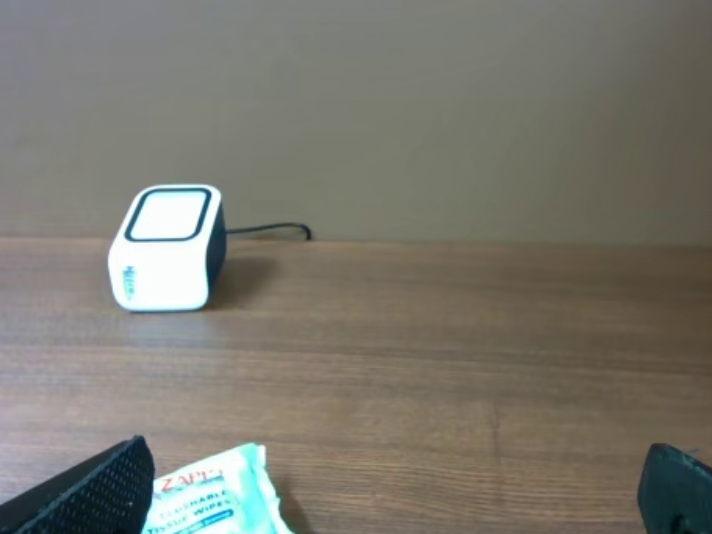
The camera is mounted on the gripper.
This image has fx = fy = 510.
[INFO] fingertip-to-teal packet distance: 195 mm
